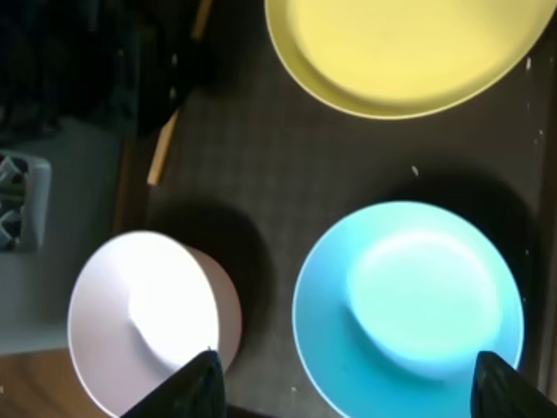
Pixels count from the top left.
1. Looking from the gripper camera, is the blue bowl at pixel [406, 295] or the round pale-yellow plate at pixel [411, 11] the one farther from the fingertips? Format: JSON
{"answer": "round pale-yellow plate"}
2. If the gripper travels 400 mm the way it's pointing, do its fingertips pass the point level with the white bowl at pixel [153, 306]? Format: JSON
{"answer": true}
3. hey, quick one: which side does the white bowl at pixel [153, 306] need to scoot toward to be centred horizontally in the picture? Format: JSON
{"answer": "right"}
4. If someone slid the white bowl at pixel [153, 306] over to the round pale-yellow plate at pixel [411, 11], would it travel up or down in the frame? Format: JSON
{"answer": "up"}
